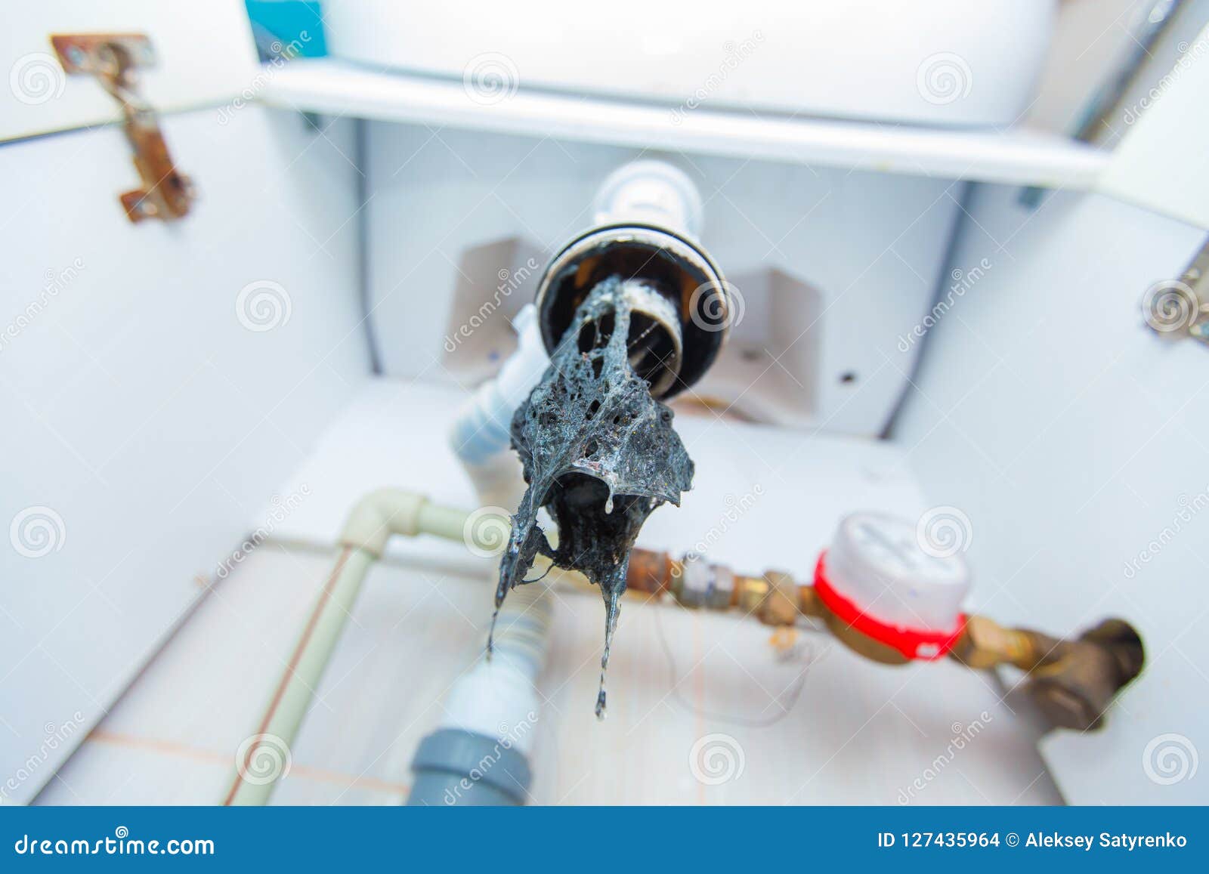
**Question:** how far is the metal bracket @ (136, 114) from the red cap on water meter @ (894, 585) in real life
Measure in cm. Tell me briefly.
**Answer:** Looks like 42.3cm.

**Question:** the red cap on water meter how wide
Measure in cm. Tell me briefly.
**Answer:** Best guess: 7.8cm.

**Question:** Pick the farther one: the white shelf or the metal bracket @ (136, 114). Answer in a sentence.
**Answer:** The white shelf is the more distant one.

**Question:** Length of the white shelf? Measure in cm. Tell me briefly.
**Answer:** Approximately 47.8cm.

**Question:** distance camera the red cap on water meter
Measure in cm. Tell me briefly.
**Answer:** Estimated at 32.3cm.

